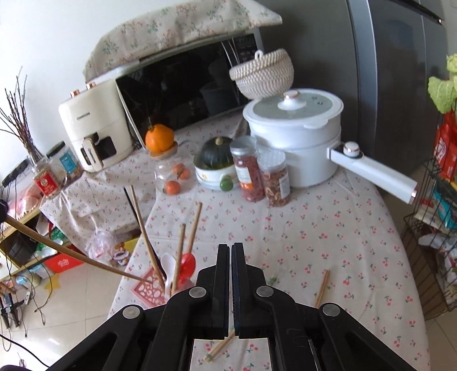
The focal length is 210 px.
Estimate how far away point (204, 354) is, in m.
0.27
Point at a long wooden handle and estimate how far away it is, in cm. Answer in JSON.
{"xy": [157, 272], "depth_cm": 30.7}
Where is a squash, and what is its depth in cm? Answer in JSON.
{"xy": [216, 156], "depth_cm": 53.2}
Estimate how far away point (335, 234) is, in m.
0.38
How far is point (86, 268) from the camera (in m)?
0.85
